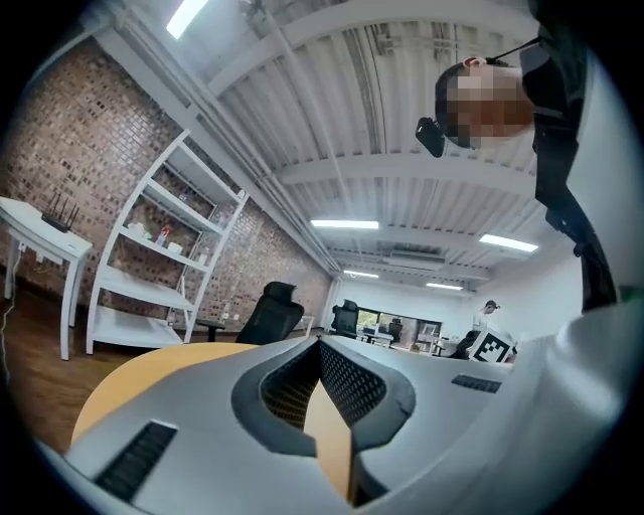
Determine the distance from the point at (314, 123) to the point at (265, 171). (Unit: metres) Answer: 1.0 m
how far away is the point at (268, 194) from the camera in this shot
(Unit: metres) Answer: 2.7 m
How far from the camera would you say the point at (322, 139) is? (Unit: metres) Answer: 1.7 m
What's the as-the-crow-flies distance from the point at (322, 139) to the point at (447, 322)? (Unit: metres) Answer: 6.4 m
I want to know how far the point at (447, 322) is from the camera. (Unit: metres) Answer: 4.2 m
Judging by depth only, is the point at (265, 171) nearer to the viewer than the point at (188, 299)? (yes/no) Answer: no
